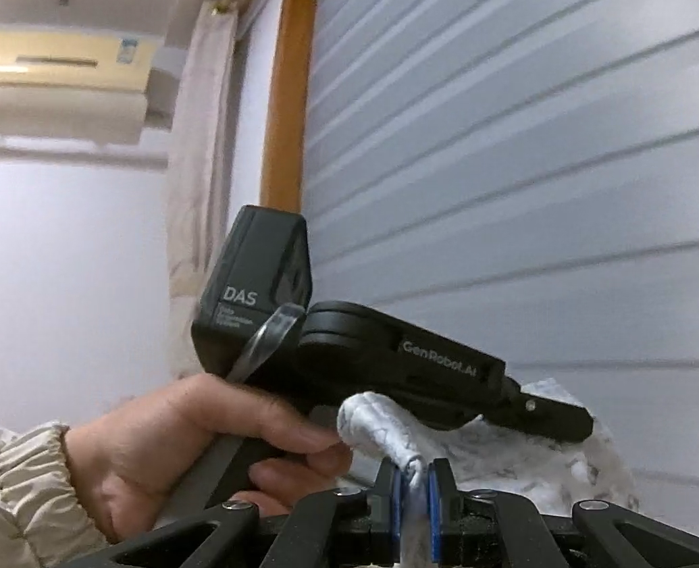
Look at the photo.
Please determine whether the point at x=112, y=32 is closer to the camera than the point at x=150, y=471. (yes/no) No
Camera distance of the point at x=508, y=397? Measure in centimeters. 20.5cm
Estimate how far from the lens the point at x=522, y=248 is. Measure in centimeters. 62.1cm
